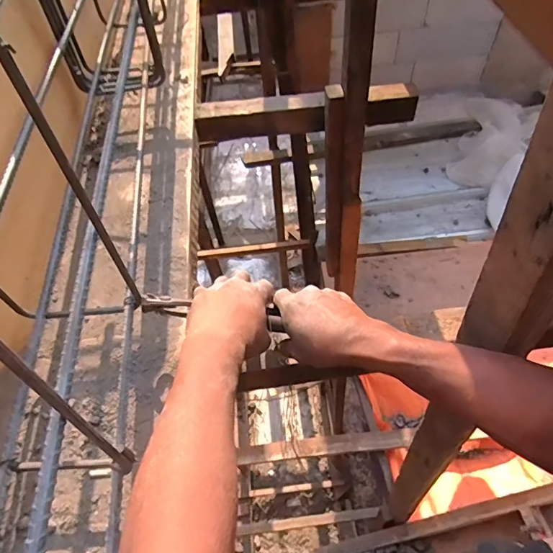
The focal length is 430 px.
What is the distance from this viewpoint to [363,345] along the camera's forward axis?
0.418 metres

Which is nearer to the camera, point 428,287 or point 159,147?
point 159,147

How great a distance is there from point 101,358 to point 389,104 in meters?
0.706

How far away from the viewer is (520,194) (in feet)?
1.107

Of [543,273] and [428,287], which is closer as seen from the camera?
[543,273]

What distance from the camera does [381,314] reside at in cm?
173.5

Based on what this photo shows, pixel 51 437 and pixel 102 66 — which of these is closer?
pixel 51 437

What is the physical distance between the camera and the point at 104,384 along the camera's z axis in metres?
0.534

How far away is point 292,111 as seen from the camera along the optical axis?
2.898 ft

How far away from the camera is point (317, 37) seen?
197.6 cm

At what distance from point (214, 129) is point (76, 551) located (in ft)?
2.436

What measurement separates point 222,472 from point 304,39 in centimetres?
212.4

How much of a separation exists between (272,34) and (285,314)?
3.767 ft

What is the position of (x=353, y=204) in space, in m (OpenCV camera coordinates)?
(0.183, -0.170, 1.025)

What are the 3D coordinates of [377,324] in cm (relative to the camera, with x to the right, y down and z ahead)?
(10.1, 4.8, 43.0)

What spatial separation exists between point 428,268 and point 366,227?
1.267 ft

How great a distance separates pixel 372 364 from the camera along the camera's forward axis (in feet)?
1.378

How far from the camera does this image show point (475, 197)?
210.9 cm

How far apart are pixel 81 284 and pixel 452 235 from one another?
1849mm

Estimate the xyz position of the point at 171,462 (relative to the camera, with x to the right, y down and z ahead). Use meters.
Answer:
(-0.071, 0.125, 0.290)

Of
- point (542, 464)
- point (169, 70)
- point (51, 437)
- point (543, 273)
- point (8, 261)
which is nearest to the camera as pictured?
point (51, 437)

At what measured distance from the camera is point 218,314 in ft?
1.400

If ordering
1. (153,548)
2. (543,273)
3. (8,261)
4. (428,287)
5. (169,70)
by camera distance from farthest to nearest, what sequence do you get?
1. (428,287)
2. (169,70)
3. (8,261)
4. (543,273)
5. (153,548)
